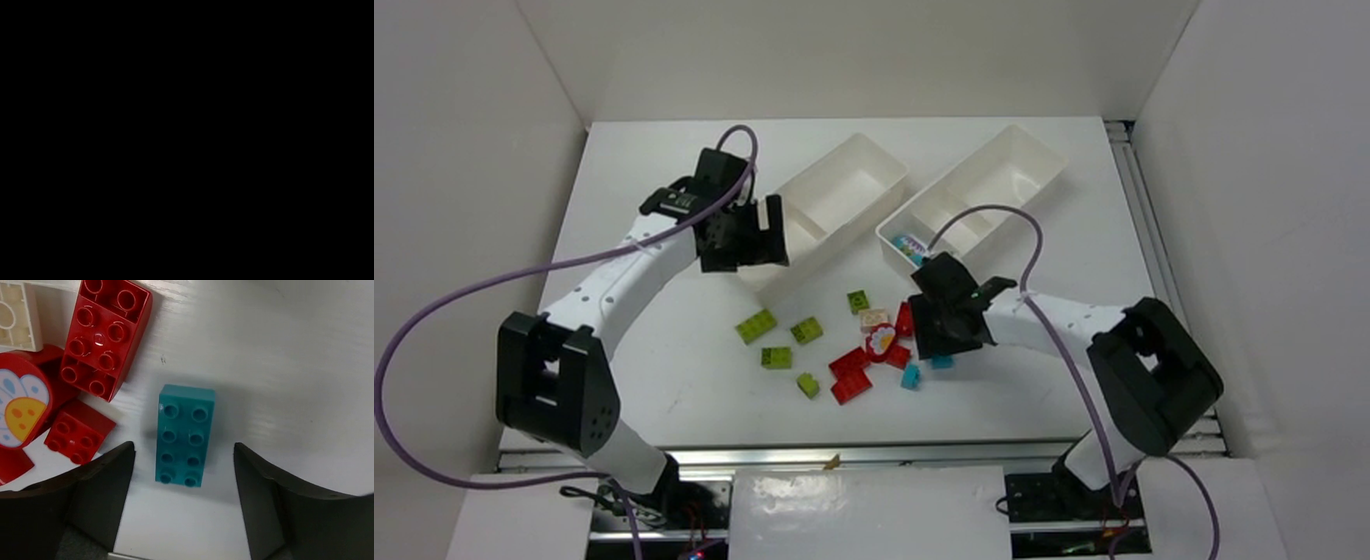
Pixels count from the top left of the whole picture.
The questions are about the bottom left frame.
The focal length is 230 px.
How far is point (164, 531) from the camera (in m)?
0.202
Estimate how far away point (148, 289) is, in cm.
12.0
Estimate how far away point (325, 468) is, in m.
0.161
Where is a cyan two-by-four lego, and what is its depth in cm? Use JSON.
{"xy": [184, 435], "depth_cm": 13.3}
